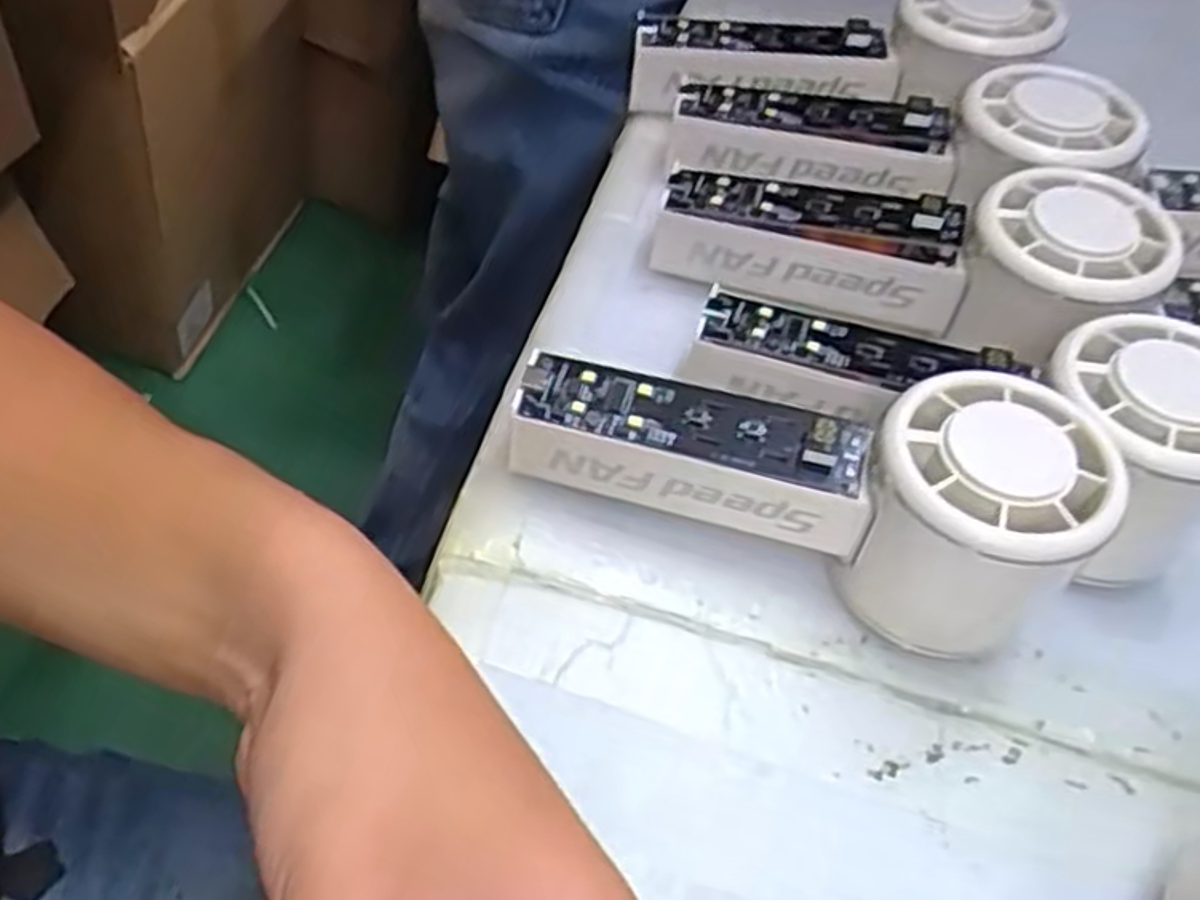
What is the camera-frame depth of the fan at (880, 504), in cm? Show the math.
Edges: (506, 461), (1130, 488)
True size parallel to the image plane ≈ 17.2 cm
Size in pixels = √((1130 − 506)² + (488 − 461)²) = 625 px
Focal length ≈ 1080 px
Distance = focal length × true size ÷ size in pixels = 1080 × 17.2 ÷ 625 = 29.7 cm
